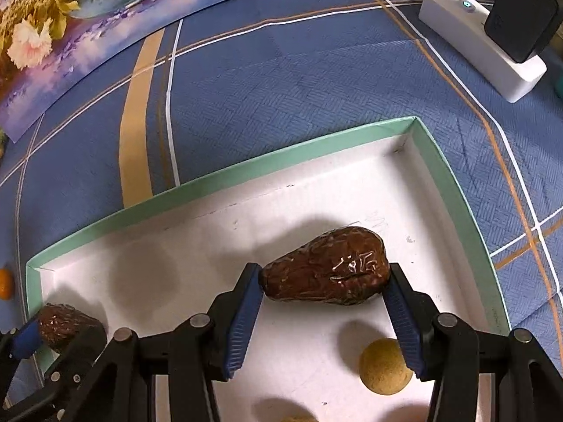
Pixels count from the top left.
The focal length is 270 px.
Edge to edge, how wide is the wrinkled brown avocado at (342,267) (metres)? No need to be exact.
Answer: about 0.03 metres
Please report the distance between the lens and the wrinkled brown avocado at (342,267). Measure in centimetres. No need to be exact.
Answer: about 10 centimetres
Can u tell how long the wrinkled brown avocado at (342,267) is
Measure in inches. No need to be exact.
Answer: about 2 inches
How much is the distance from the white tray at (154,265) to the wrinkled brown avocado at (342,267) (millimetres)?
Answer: about 110 millimetres
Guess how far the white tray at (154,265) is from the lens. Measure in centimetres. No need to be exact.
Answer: about 13 centimetres
